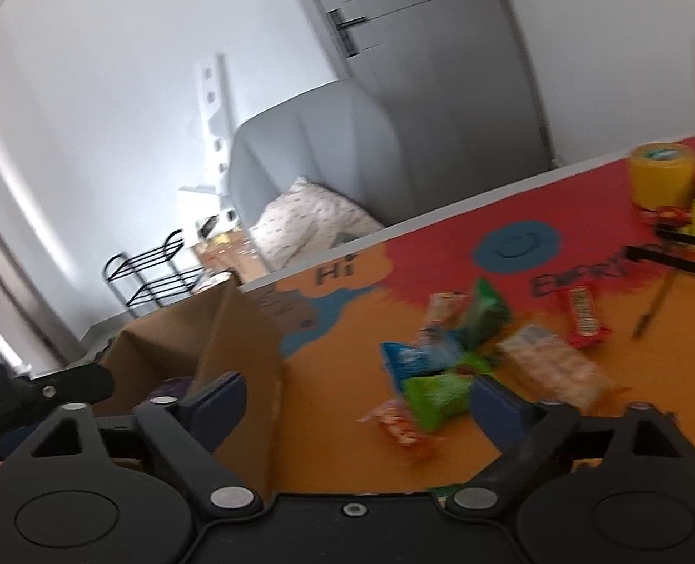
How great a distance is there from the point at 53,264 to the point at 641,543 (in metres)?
3.145

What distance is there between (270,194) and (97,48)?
5.071 feet

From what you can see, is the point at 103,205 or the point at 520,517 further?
the point at 103,205

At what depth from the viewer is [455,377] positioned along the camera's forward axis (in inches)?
10.76

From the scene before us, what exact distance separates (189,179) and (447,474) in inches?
81.41

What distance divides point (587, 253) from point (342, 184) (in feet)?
2.591

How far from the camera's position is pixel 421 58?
1.632 m

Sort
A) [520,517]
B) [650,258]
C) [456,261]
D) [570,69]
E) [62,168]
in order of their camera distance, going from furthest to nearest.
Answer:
[62,168]
[570,69]
[456,261]
[650,258]
[520,517]

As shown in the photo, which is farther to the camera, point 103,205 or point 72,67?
point 103,205

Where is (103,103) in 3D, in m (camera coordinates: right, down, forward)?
(-1.289, -0.937, 1.765)

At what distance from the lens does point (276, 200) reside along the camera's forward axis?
99.6cm

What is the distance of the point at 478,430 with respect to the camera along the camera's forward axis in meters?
0.261

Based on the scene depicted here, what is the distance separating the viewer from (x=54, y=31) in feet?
4.942

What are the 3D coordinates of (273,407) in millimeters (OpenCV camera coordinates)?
(-60, 101, 322)

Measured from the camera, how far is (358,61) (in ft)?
5.444

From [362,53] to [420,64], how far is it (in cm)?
26.2

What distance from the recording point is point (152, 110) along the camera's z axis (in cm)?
179.2

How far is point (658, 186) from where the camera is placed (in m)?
0.321

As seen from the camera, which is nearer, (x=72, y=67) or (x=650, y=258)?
(x=650, y=258)

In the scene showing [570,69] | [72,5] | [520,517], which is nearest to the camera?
[520,517]

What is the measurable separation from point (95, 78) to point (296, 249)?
5.558ft

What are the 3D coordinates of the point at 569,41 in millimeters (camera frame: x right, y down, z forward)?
(757, -826, 1101)

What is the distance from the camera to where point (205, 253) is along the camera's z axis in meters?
1.870
